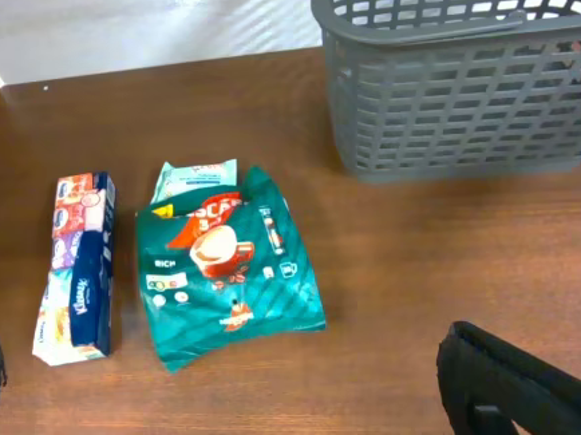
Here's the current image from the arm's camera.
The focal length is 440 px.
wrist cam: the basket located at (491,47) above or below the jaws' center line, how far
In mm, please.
19mm up

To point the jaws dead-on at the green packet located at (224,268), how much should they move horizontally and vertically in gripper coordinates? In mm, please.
7mm left, then 225mm down

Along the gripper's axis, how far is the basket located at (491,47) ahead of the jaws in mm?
Roughly 345mm

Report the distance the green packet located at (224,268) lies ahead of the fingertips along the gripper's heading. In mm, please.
Roughly 343mm

